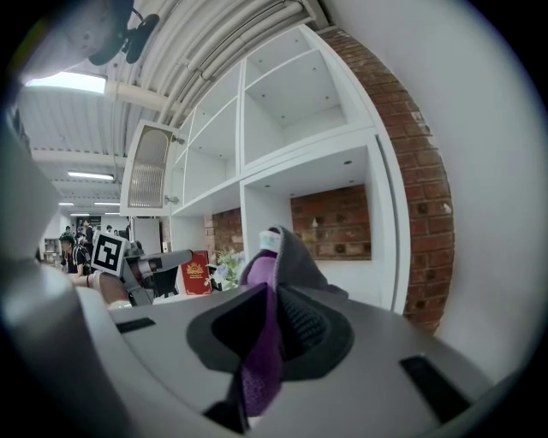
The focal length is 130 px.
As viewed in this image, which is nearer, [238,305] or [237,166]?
[238,305]

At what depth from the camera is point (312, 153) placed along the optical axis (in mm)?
197

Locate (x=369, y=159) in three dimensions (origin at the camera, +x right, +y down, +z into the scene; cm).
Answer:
(14.2, -9.1, 16.1)

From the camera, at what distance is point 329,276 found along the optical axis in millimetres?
296

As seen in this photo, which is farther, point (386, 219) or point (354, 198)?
point (354, 198)

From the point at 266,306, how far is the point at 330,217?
442 mm

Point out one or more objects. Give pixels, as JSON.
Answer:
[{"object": "purple-and-grey cloth", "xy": [257, 358]}]

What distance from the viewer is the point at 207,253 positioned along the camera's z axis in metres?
0.723

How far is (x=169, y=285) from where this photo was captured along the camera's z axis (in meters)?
0.210

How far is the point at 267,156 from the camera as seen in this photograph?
25.4cm

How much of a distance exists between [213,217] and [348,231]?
0.880 metres

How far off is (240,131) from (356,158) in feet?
0.987

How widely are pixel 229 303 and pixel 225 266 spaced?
1.154 feet

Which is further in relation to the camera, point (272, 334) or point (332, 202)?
point (332, 202)

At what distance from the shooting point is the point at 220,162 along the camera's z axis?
27.53 inches

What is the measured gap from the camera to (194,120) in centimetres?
56.1

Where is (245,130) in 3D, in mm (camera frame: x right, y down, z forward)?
(-82, -240, 303)

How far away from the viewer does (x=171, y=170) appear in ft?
2.232
